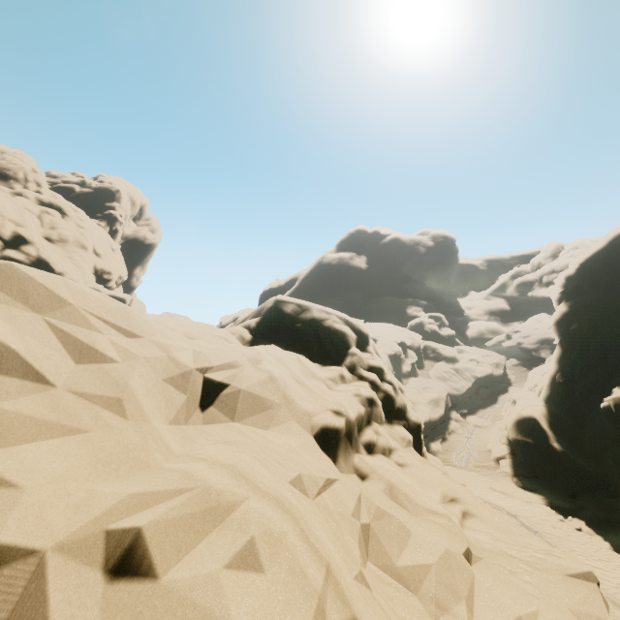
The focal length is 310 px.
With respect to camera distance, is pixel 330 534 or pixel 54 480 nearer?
pixel 54 480

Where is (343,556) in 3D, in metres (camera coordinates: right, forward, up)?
(0.37, 3.39, -2.70)

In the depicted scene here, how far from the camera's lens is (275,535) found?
264cm

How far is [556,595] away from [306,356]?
6.12 metres

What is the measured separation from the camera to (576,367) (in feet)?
78.0

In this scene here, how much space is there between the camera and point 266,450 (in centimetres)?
399

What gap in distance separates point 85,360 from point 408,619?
16.0 ft

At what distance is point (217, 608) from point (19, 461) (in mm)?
1930

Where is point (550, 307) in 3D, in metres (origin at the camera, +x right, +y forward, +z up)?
(60.72, 78.19, 0.61)

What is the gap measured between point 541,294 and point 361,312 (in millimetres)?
45986

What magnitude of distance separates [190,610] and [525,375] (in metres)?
61.5

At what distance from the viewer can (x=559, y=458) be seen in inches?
930

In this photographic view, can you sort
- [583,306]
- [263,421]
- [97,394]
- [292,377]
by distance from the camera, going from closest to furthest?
[97,394], [263,421], [292,377], [583,306]

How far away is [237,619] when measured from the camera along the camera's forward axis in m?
1.97

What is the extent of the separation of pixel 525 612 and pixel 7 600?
563 centimetres

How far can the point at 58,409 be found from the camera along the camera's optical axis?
9.87 ft

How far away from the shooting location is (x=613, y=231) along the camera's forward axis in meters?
23.4

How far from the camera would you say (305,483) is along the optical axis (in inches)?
146

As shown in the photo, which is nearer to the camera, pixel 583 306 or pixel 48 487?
pixel 48 487

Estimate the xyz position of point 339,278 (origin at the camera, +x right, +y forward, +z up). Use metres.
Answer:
(7.43, 78.00, 7.92)

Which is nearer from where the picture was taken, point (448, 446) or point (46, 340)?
point (46, 340)

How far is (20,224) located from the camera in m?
36.7

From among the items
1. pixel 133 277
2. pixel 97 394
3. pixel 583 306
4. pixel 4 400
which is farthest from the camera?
pixel 133 277
